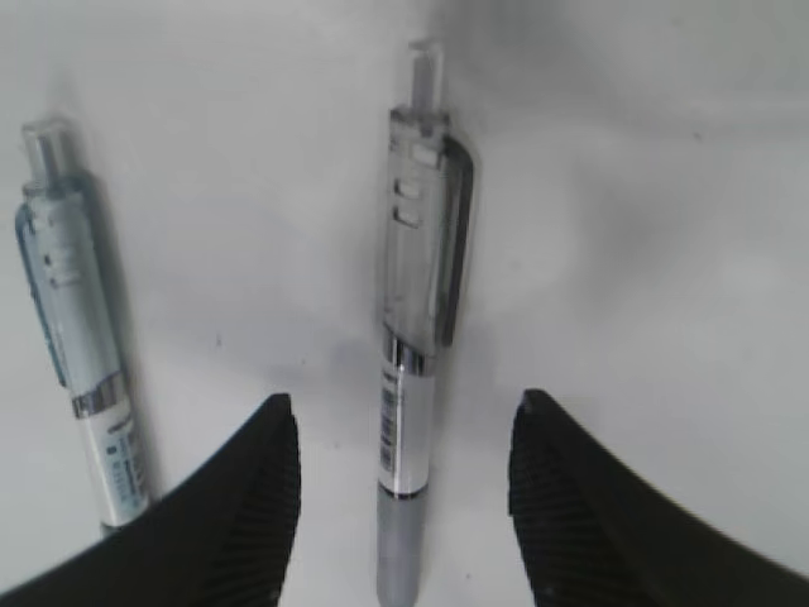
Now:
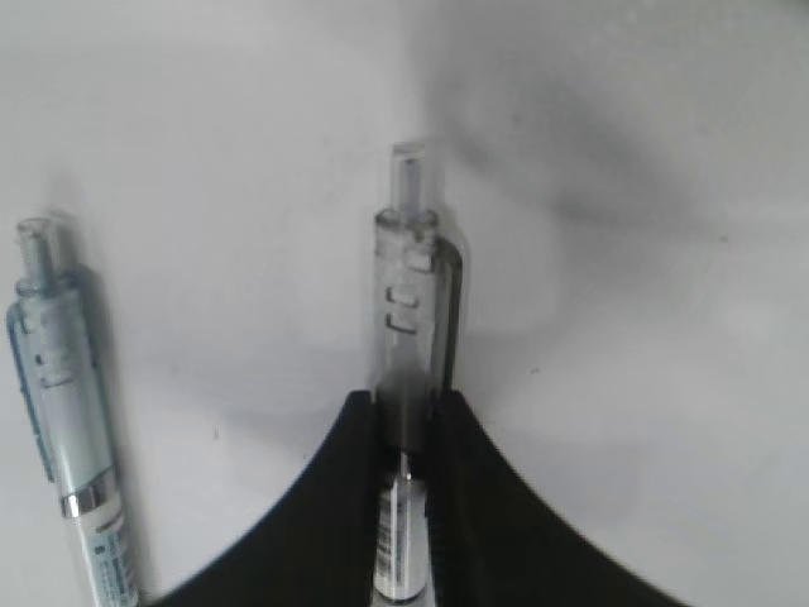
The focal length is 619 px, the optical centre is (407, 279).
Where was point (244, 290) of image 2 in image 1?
[243, 194]
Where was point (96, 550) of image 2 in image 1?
[108, 451]
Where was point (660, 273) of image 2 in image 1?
[649, 171]
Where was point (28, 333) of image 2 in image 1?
[36, 233]
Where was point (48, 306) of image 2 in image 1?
[54, 206]
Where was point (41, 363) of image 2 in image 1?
[49, 263]
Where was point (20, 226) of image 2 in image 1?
[25, 127]
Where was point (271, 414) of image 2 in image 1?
[272, 319]
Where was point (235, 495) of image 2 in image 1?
[240, 400]
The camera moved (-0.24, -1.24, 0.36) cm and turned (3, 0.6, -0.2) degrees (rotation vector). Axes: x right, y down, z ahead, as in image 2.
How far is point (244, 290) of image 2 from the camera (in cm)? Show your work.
In image 1: (243, 194)
Lens distortion: small
Corrected for the turn = (243, 194) rotated by (-3, -0.6, 0.2) degrees = (237, 226)
Shift in y = 226 - 290 = -64 px
Pixels from centre = 226 - 279 = -53 px
Depth = (focal length × move down - pixels from centre × move ahead) / shift = (619 × (-1.24) - (-53) × 0.36) / (-64) = (-767.56 - (-19.08)) / (-64) = -748.48 / (-64) = 11.7 cm
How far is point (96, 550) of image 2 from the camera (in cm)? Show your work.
In image 1: (108, 451)
Lens distortion: small
Corrected for the turn = (108, 451) rotated by (-3, -0.6, 0.2) degrees = (94, 486)
Shift in y = 486 - 550 = -64 px
Pixels from centre = 486 - 279 = 207 px
Depth = (focal length × move down - pixels from centre × move ahead) / shift = (619 × (-1.24) - 207 × 0.36) / (-64) = (-767.56 - 74.52) / (-64) = -842.08 / (-64) = 13.2 cm
